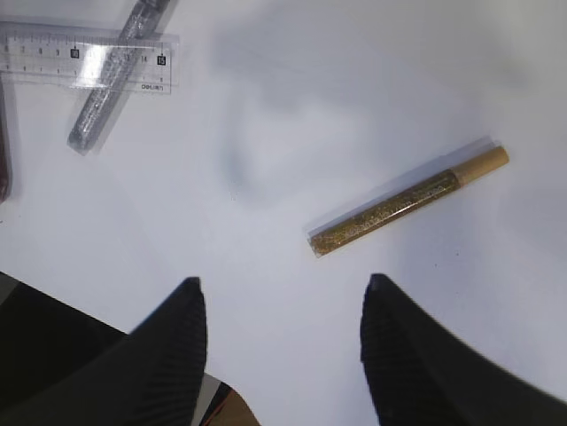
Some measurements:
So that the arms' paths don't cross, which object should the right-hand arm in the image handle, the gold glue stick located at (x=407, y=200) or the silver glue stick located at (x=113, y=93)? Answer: the gold glue stick
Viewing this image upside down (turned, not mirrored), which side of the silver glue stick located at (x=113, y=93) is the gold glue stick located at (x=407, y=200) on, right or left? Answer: left
